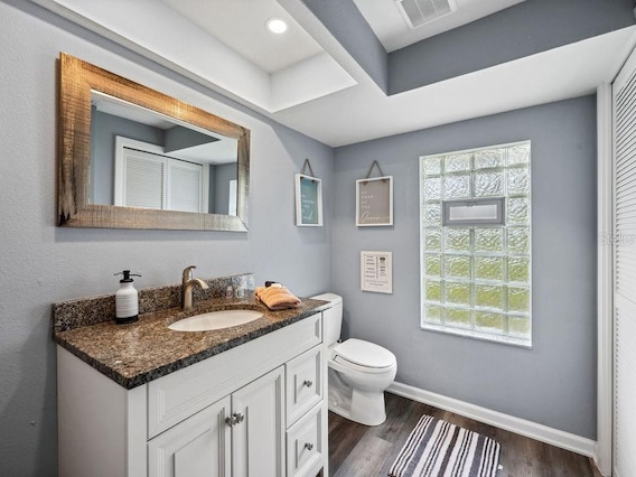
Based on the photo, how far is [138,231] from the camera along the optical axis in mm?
1303

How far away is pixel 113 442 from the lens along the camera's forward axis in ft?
2.52

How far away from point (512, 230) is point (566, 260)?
1.08 ft

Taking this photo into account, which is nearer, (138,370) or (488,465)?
(138,370)

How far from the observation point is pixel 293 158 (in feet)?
7.34

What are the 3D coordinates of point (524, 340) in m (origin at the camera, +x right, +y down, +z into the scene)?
(1.35, 0.68, 1.96)

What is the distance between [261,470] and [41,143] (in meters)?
1.49

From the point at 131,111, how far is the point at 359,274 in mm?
1971

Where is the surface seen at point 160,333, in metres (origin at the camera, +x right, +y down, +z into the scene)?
(-0.58, 0.35, 1.04)

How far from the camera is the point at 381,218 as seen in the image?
2446 mm

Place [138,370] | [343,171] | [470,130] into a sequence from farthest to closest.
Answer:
[343,171], [470,130], [138,370]

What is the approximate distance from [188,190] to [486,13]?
1747 millimetres

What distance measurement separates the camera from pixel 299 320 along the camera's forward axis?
1324mm

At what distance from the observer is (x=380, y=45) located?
5.50 feet

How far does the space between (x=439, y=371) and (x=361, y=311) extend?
724mm

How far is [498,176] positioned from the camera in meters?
2.04

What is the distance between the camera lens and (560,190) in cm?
184

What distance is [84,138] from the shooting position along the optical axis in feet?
3.63

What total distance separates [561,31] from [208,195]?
1.82 meters

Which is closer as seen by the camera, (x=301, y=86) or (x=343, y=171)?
(x=301, y=86)

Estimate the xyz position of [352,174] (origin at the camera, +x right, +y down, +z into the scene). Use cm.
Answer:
(30, -58, 262)

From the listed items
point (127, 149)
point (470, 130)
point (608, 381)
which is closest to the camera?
point (127, 149)

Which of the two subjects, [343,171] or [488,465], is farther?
[343,171]
